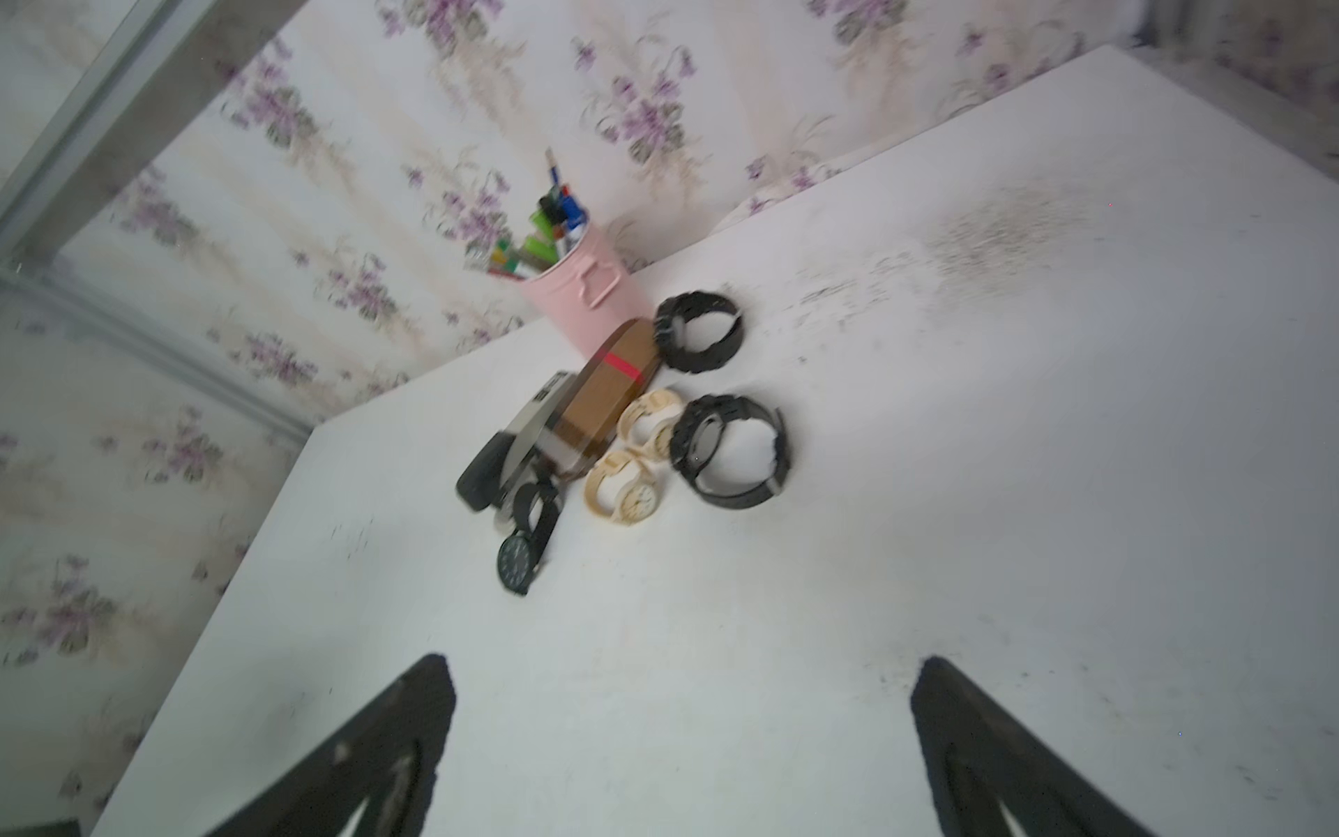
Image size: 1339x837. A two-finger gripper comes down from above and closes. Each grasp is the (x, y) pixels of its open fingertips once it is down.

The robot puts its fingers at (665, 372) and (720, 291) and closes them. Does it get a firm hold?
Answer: Yes

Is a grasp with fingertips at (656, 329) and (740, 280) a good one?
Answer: No

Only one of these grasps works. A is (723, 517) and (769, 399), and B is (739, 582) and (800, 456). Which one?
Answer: A

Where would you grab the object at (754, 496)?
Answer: [[676, 491], [756, 396]]

